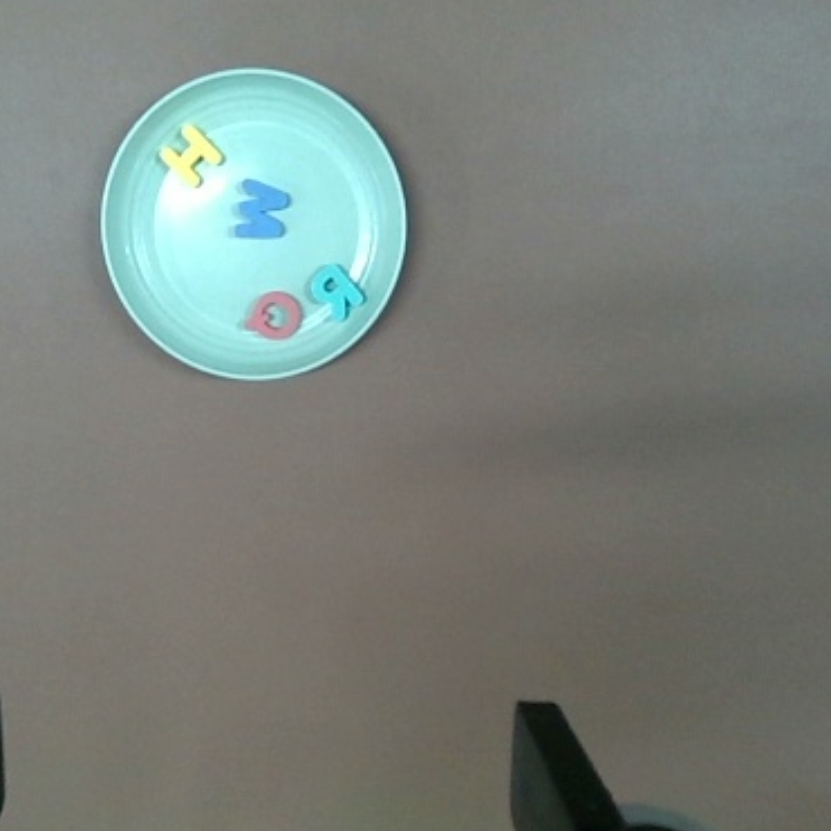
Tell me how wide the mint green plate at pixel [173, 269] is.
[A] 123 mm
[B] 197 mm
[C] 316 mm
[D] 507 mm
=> [B]
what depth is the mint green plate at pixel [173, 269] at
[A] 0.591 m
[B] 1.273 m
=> [A]
